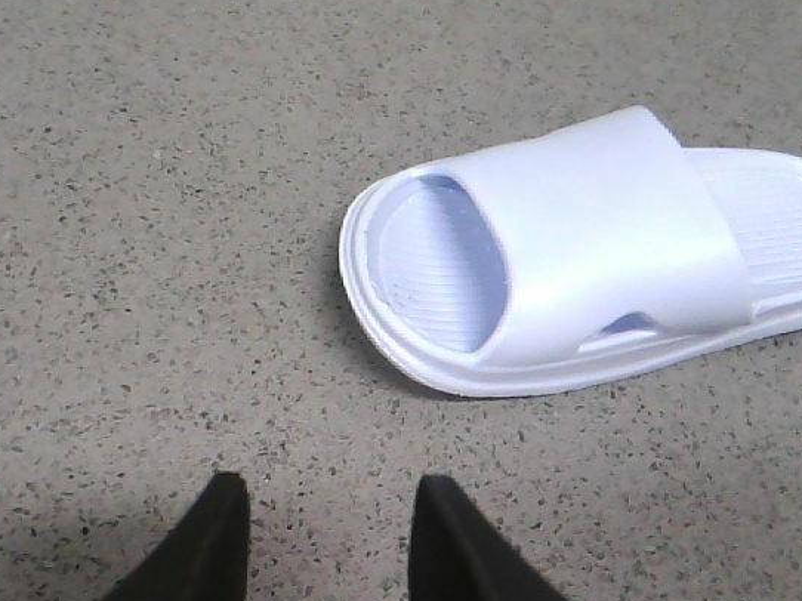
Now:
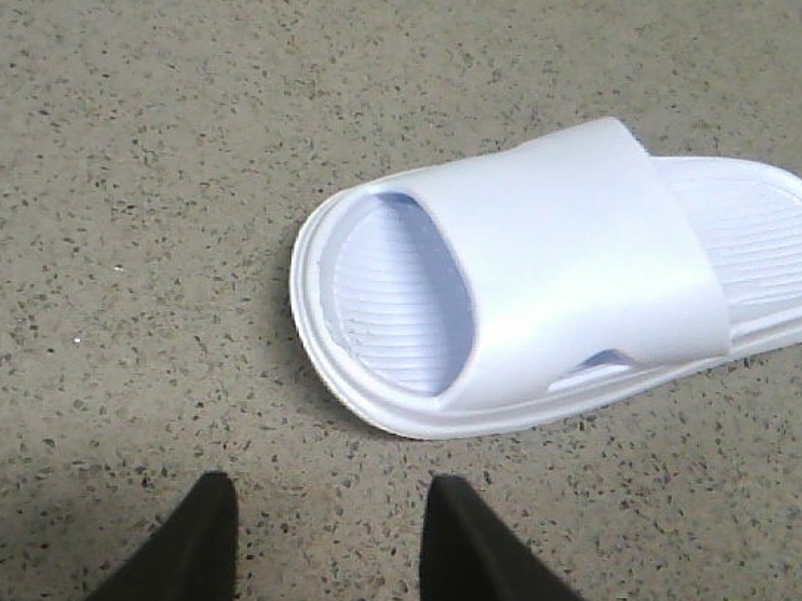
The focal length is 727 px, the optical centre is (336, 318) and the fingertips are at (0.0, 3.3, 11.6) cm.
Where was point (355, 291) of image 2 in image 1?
[398, 261]
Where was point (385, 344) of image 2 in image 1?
[425, 308]
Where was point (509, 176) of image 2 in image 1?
[544, 158]
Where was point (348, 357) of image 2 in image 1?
[392, 314]
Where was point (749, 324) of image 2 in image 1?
[774, 300]
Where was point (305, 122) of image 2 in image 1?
[354, 119]
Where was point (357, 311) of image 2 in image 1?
[400, 278]
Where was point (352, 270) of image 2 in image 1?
[396, 243]
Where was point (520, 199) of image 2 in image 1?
[552, 176]
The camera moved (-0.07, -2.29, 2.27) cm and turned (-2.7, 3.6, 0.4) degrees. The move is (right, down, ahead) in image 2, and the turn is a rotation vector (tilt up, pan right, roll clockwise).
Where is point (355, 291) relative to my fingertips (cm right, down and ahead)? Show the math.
In image 1: (398, 261)
Lens distortion: small
With the camera's turn undone = (398, 261) rotated by (2.7, -3.6, -0.4) degrees = (352, 226)
Shift in y = 226 - 291 = -65 px
Pixels from centre = 226 - 318 = -92 px
Depth = (focal length * move down - pixels from centre * move ahead) / shift = (727 * (-2.29) - (-92) * 2.27) / (-65) = (-1664.83 - (-208.84)) / (-65) = -1455.99 / (-65) = 22.4 cm
Right of the camera = (x - centre x) * depth / focal length = (355 - 336) * 22.4 / 727 = 0.6 cm
Down from the camera = (y - centre y) * depth / focal length = (291 - 318) * 22.4 / 727 = -0.8 cm
From the fingertips = (right, down, depth) - fingertips = (0.6, -0.8, 22.4) - (0.0, 3.3, 11.6) = (0.6, -4.1, 10.8) cm
Would closing now pinch that exact spot? no
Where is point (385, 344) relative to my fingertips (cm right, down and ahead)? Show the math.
In image 1: (425, 308)
Lens distortion: small
With the camera's turn undone = (425, 308) rotated by (2.7, -3.6, -0.4) degrees = (379, 273)
Shift in y = 273 - 344 = -71 px
Pixels from centre = 273 - 318 = -45 px
Depth = (focal length * move down - pixels from centre * move ahead) / shift = (727 * (-2.29) - (-45) * 2.27) / (-71) = (-1664.83 - (-102.15)) / (-71) = -1562.68 / (-71) = 22.0 cm
Right of the camera = (x - centre x) * depth / focal length = (385 - 336) * 22.0 / 727 = 1.5 cm
Down from the camera = (y - centre y) * depth / focal length = (344 - 318) * 22.0 / 727 = 0.8 cm
From the fingertips = (right, down, depth) - fingertips = (1.5, 0.8, 22.0) - (0.0, 3.3, 11.6) = (1.5, -2.5, 10.4) cm
Would closing now pinch that exact spot? no
